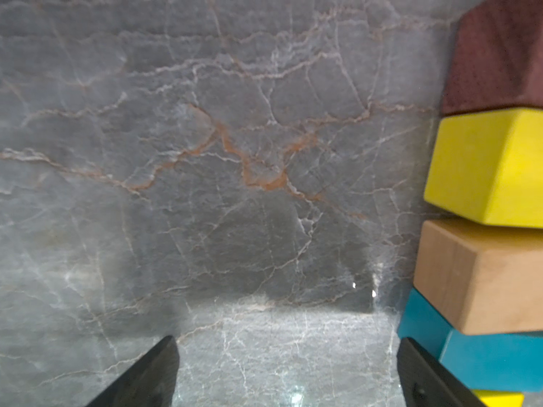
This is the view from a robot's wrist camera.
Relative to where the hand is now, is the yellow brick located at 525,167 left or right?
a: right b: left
a
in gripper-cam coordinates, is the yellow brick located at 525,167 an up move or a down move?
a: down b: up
b
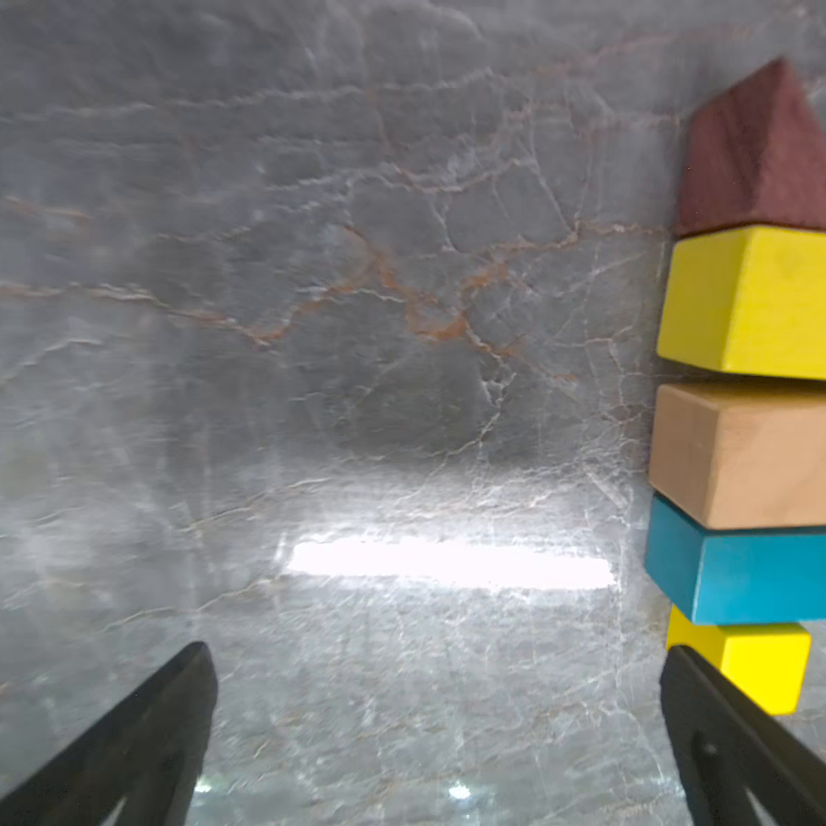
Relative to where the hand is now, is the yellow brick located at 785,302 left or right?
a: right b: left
a
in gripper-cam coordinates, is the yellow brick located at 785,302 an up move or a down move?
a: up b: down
a
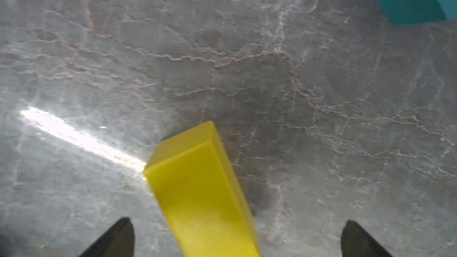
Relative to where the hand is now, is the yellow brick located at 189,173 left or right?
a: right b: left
b
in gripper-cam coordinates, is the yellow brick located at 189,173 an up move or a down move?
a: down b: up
b
